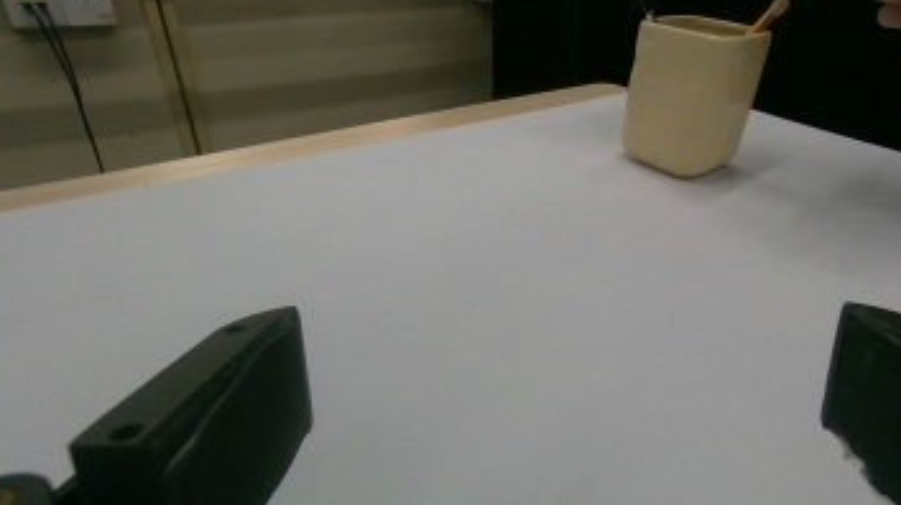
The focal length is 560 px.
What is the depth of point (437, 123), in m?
0.59
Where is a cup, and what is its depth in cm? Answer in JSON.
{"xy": [695, 95], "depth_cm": 41.5}
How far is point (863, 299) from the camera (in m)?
0.33
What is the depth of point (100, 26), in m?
1.16
